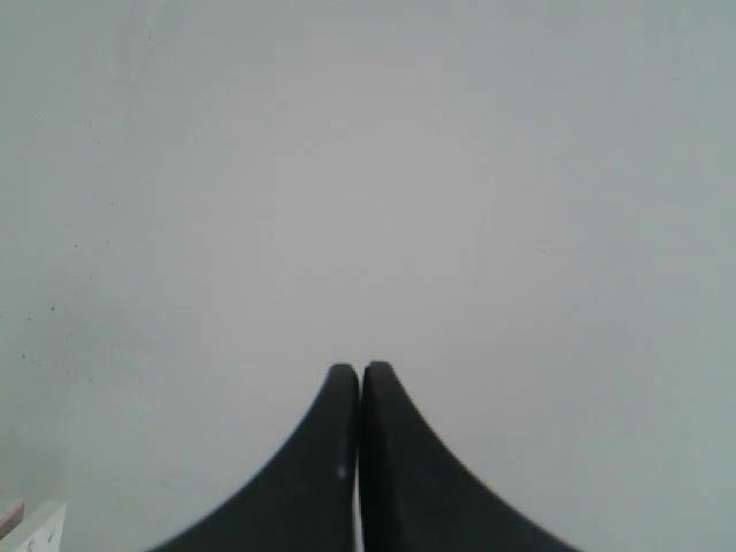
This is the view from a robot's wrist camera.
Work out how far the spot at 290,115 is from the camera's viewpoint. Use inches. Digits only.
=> 26.9
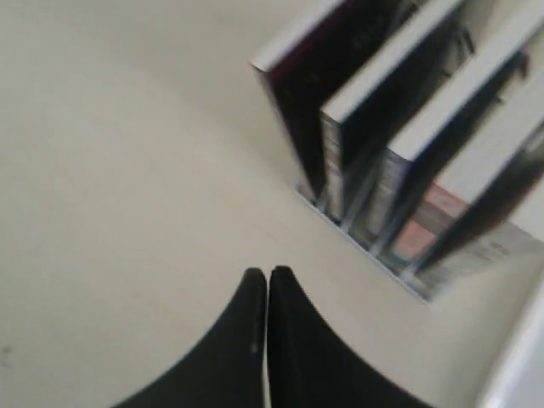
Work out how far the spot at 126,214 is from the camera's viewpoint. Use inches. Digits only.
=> 17.0
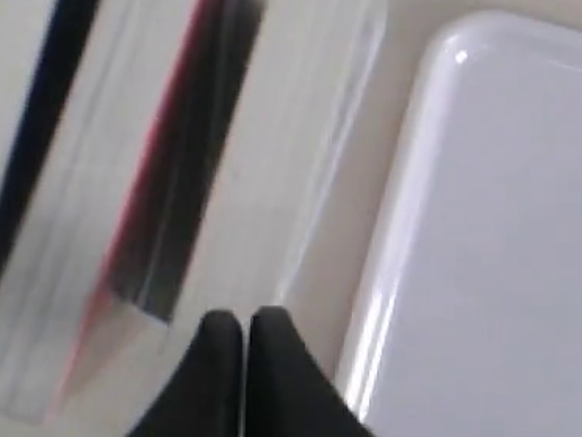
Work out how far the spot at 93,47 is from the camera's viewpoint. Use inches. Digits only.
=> 5.5
